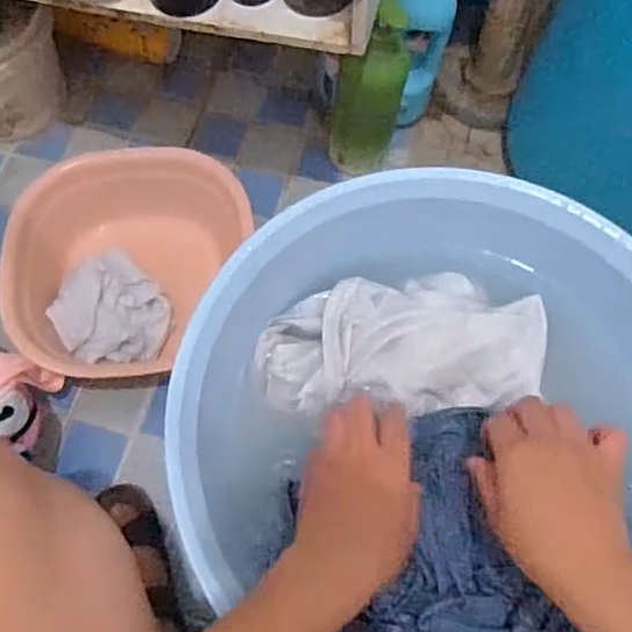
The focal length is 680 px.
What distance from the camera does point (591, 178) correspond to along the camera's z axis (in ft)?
2.875

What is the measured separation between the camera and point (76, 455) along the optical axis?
0.768 meters

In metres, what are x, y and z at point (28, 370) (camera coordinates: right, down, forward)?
(-0.300, 0.055, 0.703)

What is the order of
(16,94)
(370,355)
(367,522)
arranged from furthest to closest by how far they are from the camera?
1. (16,94)
2. (370,355)
3. (367,522)

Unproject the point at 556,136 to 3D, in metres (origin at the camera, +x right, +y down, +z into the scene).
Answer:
(0.316, -0.238, 0.884)

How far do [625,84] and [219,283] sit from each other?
1.923 feet

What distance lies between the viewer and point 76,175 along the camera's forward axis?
79.0 centimetres

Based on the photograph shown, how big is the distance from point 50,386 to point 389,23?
53.2cm

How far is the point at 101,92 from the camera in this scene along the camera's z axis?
945 mm

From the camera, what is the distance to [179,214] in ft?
2.863

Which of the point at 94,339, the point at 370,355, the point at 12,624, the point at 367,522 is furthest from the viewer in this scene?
the point at 94,339

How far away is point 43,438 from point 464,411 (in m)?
0.485

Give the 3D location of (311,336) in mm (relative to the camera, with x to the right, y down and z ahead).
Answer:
(-5, 16, 584)

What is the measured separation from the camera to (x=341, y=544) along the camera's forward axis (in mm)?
424

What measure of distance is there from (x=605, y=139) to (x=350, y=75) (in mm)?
344

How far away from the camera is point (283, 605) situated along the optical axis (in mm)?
394

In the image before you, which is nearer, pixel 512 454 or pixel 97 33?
pixel 512 454

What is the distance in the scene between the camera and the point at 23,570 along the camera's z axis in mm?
345

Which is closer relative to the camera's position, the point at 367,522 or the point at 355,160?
the point at 367,522

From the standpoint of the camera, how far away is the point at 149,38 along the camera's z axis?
3.053 feet

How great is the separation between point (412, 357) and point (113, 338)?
36.5 centimetres

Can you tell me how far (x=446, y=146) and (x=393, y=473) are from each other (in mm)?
598

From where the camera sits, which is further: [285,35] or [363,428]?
[285,35]
